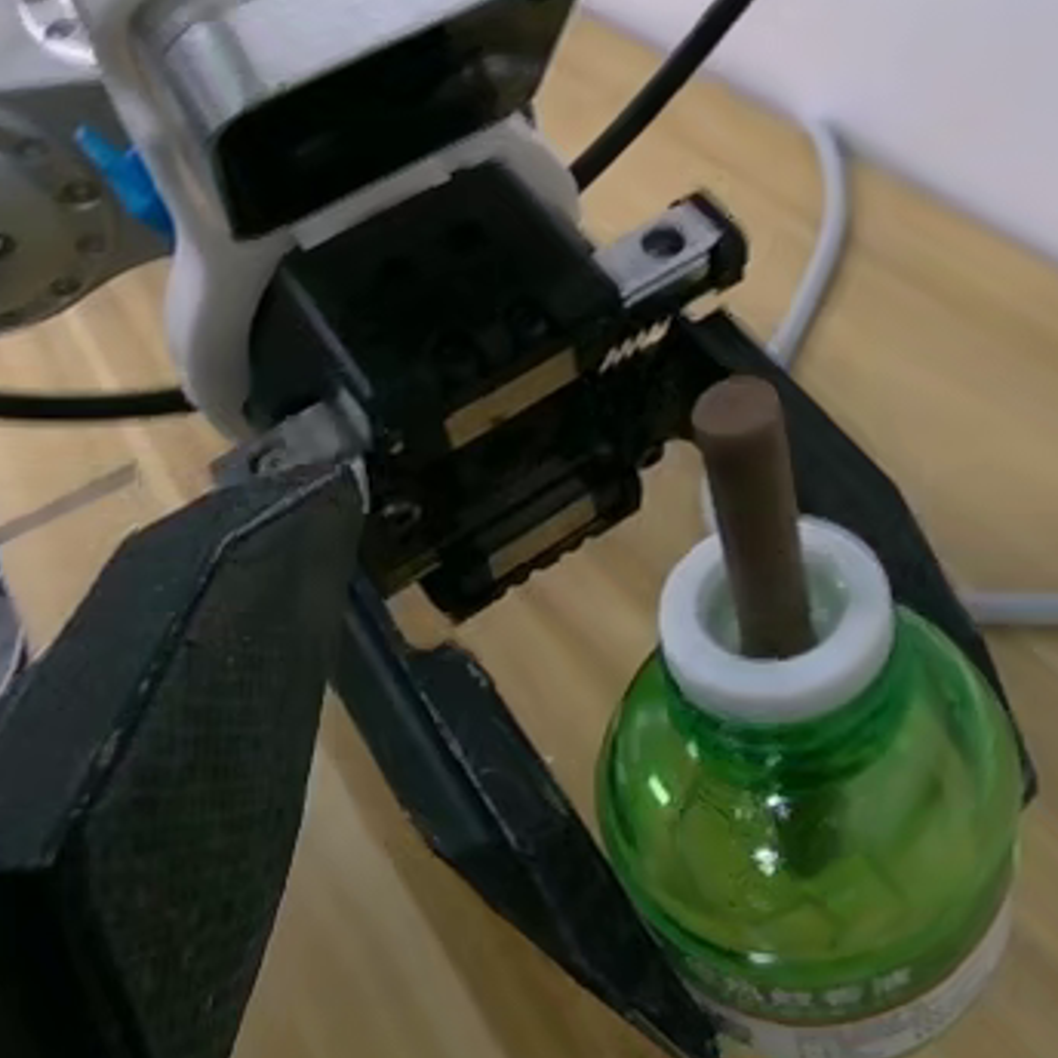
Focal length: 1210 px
the small green liquid bottle at x=813, y=810 physical width (mm): 43
camera-to-small green liquid bottle at x=813, y=810 distance (mm): 120
the small white cap at x=764, y=690 z distance from camera (mm): 111
